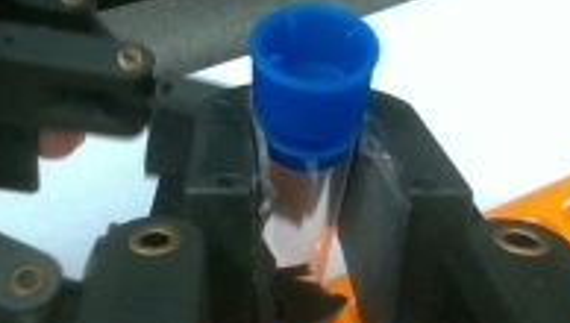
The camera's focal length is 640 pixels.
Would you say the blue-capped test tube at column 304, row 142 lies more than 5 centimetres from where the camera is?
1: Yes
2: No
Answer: 1
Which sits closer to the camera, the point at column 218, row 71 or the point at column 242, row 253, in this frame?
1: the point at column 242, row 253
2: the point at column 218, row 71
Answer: 1
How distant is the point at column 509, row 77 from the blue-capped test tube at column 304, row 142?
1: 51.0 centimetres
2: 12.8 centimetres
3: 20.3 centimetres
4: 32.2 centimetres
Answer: 4
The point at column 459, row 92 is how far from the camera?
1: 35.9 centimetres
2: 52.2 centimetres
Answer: 1
